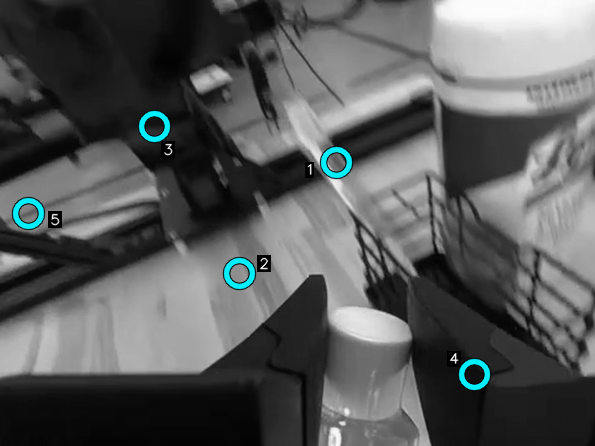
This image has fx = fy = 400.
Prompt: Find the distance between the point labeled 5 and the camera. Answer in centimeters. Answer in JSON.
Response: {"result_cm": 261.6}

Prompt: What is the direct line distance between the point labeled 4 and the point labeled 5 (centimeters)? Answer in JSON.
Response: {"result_cm": 306.6}

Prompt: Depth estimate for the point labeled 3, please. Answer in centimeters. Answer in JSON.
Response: {"result_cm": 41.5}

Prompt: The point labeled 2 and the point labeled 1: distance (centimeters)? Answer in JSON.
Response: {"result_cm": 21.0}

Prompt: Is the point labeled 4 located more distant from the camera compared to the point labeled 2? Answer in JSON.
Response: {"result": false}

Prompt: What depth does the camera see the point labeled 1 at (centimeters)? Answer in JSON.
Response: {"result_cm": 26.3}

